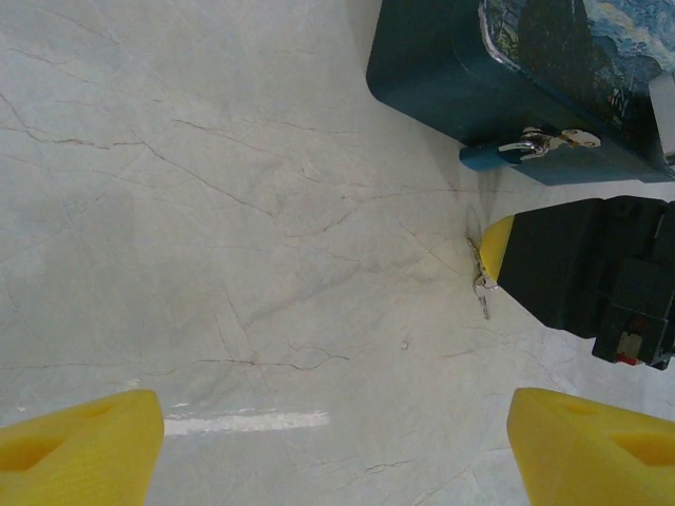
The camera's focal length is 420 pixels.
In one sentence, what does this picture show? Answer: It shows yellow-tipped gripper parts over a pale marble-like surface, with a dark teal box and some silvery keys.
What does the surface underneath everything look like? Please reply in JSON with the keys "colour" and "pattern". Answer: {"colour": "pale grey", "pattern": "marble-like with thin brownish veins"}
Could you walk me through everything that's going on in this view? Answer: A dark teal box with a painted-looking lid sits at the top right of a pale, veined surface, with silvery keys hanging at its side. Near it, a black gripper part with a yellow tip reaches down to more silvery key-like metal on the surface. Two yellow fingertips poke in at the bottom corners, and a bright white streak lies near the lower left.
Quick one: depth of the key at (x=482, y=293), in mm? Answer: 261
What is the distance between the camera and the tin at (x=443, y=74), in mm? Answer: 168
